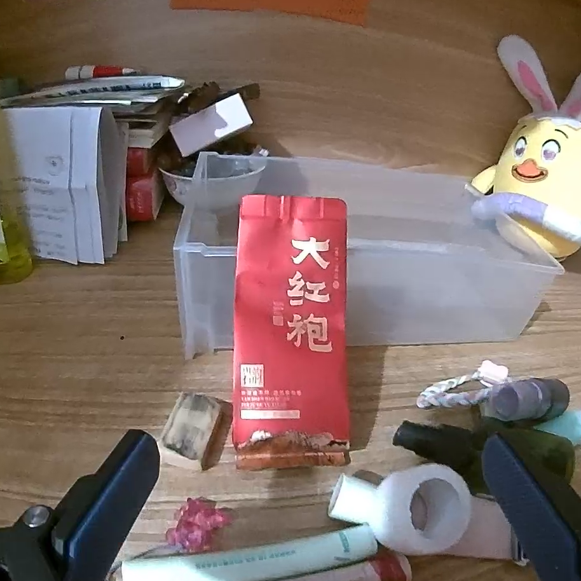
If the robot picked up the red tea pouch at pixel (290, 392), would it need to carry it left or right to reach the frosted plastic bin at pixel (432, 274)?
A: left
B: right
B
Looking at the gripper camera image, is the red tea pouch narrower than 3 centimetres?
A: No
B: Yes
A
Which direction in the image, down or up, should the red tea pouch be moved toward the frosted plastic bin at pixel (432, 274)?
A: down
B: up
B
